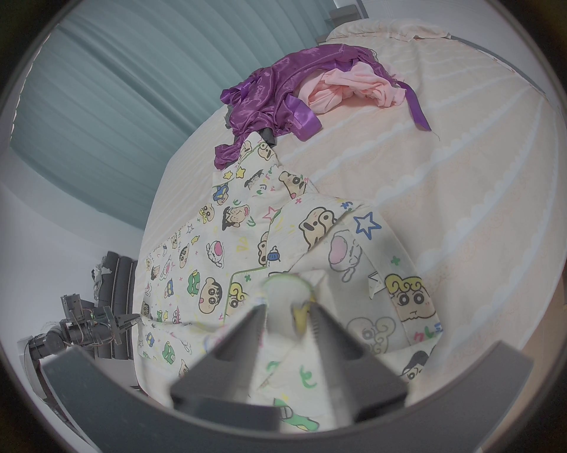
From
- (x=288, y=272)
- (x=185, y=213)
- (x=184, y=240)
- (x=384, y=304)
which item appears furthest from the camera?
(x=185, y=213)

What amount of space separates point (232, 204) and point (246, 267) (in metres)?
0.118

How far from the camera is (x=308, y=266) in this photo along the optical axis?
154mm

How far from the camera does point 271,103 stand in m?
0.281

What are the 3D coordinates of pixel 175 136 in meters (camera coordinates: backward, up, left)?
(-1.088, 0.833, 0.991)

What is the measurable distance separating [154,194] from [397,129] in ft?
7.010

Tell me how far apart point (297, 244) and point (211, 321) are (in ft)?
0.546

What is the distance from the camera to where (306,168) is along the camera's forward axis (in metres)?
0.217

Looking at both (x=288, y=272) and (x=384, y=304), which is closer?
(x=384, y=304)

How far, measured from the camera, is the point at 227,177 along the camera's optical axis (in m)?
0.301

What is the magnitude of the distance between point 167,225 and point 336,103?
563 mm

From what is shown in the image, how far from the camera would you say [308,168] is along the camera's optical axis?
215 millimetres

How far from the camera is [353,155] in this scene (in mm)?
181

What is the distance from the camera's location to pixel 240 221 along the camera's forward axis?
224 millimetres

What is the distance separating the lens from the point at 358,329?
0.351 feet

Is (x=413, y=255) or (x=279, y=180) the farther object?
(x=279, y=180)

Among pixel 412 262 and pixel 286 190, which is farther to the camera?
pixel 286 190

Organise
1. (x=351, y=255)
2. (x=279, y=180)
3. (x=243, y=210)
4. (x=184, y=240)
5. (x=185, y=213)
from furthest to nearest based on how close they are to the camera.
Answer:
(x=185, y=213) → (x=184, y=240) → (x=243, y=210) → (x=279, y=180) → (x=351, y=255)

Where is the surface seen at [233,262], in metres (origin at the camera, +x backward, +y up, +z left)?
(-0.202, -0.050, 0.069)

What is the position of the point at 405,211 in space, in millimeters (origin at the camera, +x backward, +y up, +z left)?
(-126, 15, -122)

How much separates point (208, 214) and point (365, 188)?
0.272 m

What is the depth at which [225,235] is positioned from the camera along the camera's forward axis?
0.761 ft

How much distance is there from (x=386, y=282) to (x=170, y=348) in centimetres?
36.5
